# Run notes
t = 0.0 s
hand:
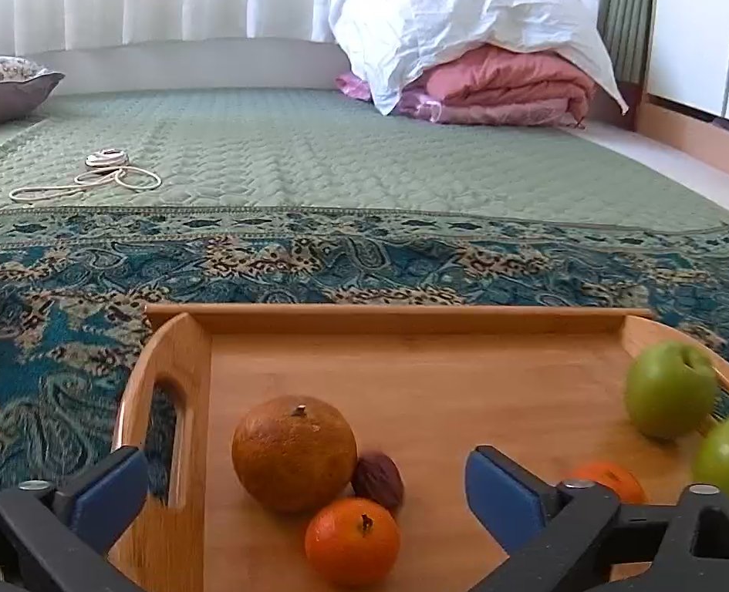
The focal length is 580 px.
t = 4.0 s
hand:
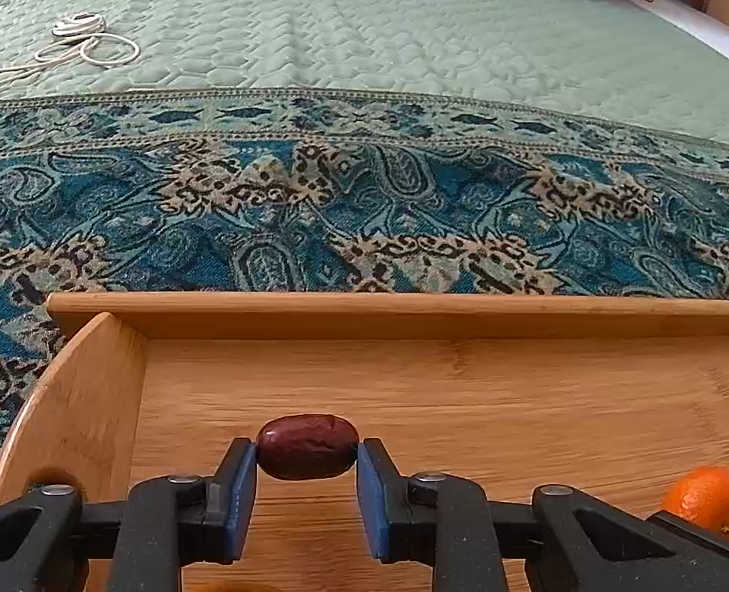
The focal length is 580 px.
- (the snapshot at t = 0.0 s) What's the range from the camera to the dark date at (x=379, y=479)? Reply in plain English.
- The estimated depth of the dark date at (x=379, y=479) from the camera is 23.8 cm.
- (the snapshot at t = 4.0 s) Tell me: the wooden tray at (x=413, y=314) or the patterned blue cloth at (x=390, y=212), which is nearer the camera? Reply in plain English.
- When the wooden tray at (x=413, y=314) and the patterned blue cloth at (x=390, y=212) are compared by distance to the camera, the closer is the wooden tray.
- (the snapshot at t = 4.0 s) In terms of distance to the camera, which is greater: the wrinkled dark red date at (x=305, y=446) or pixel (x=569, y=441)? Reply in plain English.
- For the wrinkled dark red date at (x=305, y=446) versus pixel (x=569, y=441), the deeper object is pixel (x=569, y=441).
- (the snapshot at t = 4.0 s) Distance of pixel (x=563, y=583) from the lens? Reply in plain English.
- Looking through the camera, pixel (x=563, y=583) is about 7.4 cm away.
